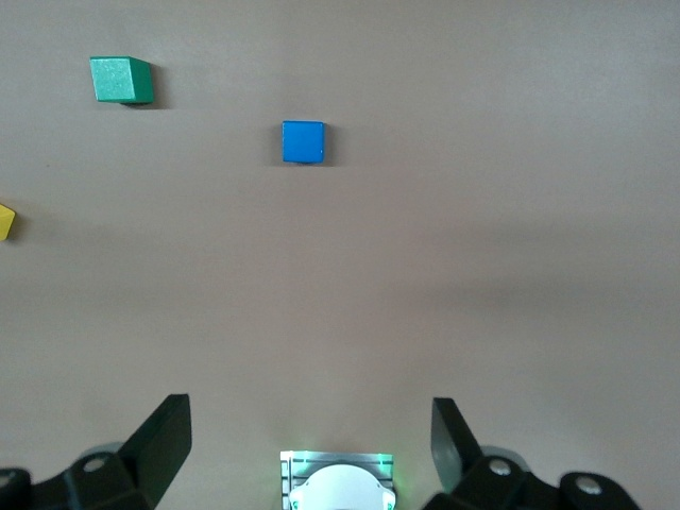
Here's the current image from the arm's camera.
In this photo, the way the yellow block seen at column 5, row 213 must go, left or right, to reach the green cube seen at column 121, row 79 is right.
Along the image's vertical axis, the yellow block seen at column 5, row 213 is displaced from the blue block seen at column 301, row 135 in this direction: down.
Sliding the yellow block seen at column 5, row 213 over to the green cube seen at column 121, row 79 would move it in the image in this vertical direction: up.
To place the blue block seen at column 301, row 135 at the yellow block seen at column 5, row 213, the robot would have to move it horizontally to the left in the image.
